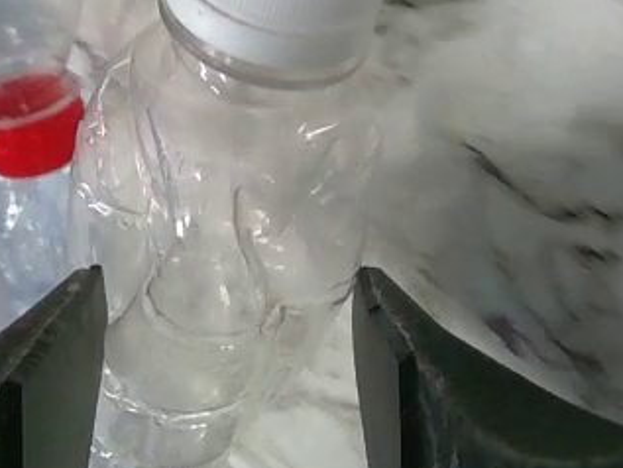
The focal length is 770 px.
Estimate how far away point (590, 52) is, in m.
0.098
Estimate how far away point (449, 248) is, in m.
0.141
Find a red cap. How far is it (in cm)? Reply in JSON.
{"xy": [22, 118], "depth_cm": 20.6}
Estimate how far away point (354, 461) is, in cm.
22.6
